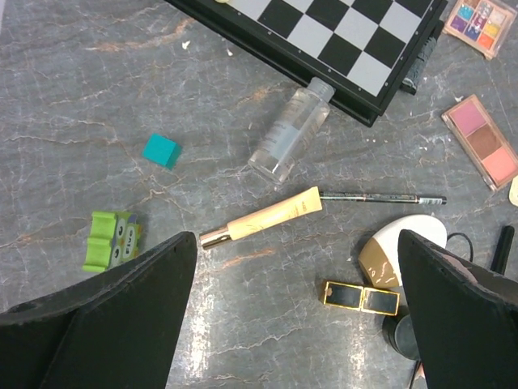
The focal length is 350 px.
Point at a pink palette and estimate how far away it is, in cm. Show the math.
Position in the image: (469, 121)
Opposite edges: (458, 104), (510, 181)
Span in pixels = √((510 − 458)² + (181 − 104)²) = 93 px
True span ≈ 10.4 cm
Depth = focal length × true span / span in pixels = 350 × 10.4 / 93 = 39.1 cm
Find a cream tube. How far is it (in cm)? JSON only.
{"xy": [303, 204], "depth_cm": 35.4}
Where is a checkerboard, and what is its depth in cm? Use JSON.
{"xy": [348, 42], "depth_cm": 35.8}
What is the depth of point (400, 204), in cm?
38.1
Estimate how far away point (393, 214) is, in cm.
37.9
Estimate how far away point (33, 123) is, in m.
0.346
